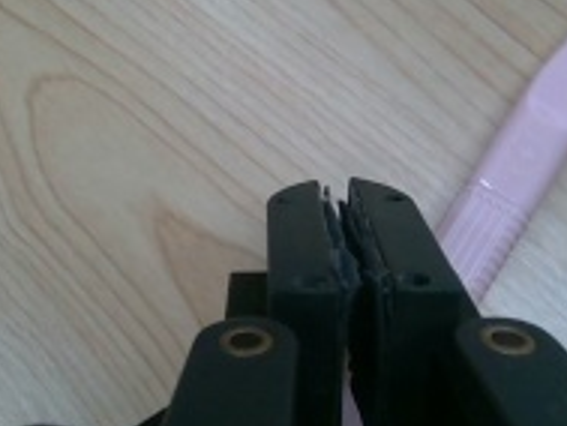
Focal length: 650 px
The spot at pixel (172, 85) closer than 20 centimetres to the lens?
yes
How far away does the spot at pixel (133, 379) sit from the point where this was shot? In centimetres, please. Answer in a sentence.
The spot at pixel (133, 379) is at a depth of 11.7 centimetres.
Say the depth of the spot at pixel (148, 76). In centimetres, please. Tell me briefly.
The depth of the spot at pixel (148, 76) is 13.5 centimetres.
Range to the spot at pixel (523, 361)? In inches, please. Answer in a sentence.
Along the camera's viewing axis, the spot at pixel (523, 361) is 2.6 inches out.
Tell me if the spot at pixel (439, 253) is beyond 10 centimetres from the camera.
no
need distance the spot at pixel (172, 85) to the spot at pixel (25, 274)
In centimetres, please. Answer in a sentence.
The direct distance between the spot at pixel (172, 85) and the spot at pixel (25, 274) works out to 4.7 centimetres.
